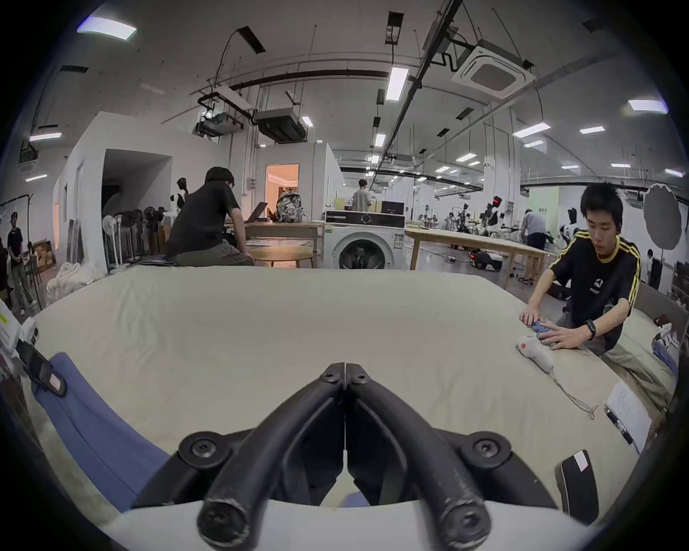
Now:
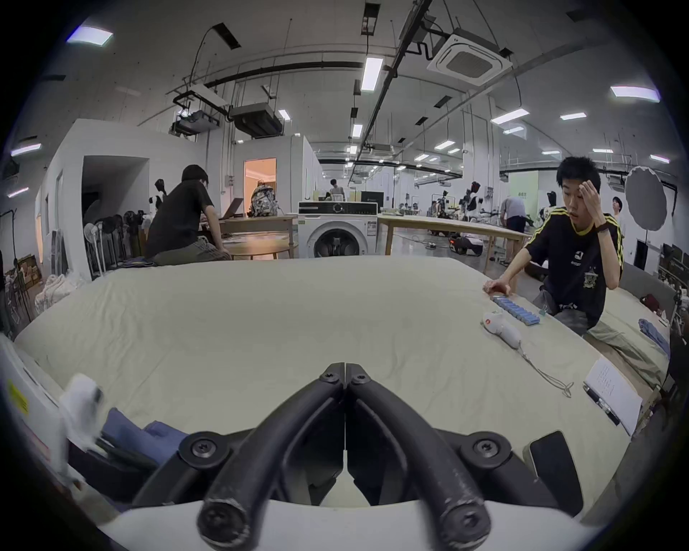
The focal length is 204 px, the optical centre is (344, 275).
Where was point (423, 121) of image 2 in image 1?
[445, 132]
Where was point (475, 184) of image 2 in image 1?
[496, 199]
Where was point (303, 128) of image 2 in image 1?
[325, 136]
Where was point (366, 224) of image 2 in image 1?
[393, 237]
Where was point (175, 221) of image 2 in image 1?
[199, 221]
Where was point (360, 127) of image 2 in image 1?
[382, 137]
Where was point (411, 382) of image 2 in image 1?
[458, 408]
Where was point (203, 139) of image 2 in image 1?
[226, 141]
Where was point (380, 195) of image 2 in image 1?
[400, 205]
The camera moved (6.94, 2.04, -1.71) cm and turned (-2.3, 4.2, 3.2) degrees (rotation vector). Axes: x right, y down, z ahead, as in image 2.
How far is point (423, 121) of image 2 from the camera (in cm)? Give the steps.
Match in image 1: (445, 132)
Lens distortion: too large to triangulate
Depth: about 666.6 cm
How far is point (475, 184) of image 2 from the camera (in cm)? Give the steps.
Match in image 1: (496, 199)
Lens distortion: too large to triangulate
Depth: about 339.7 cm
